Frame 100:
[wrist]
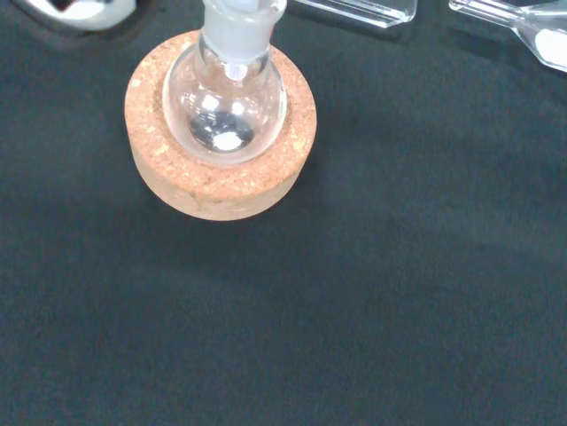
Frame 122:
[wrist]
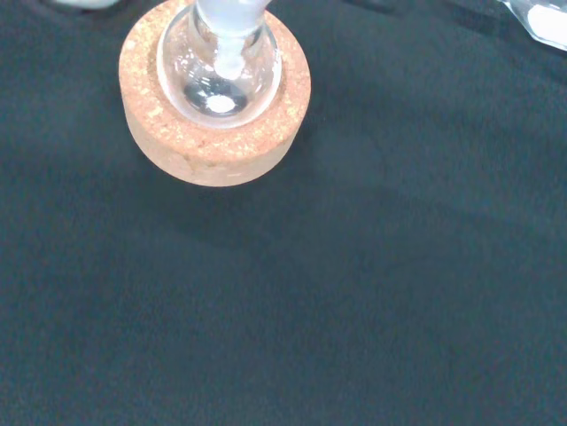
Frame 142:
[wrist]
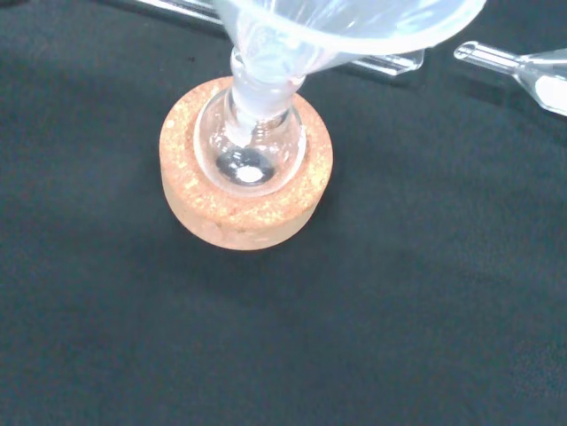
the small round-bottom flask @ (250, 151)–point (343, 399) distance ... 11.4 cm.
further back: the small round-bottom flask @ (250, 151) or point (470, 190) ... Point (470, 190).
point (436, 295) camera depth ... 26.2 cm.
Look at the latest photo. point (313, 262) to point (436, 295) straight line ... 6.2 cm.
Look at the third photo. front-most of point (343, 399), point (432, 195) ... Point (343, 399).
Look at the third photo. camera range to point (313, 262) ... 25.8 cm.
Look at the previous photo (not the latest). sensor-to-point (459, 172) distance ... 26.6 cm.
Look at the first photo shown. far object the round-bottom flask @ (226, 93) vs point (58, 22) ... Point (58, 22).
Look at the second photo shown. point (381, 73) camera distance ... 27.5 cm.
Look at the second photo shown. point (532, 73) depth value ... 29.5 cm.
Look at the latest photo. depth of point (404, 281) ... 26.2 cm.
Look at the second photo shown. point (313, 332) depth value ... 22.7 cm.
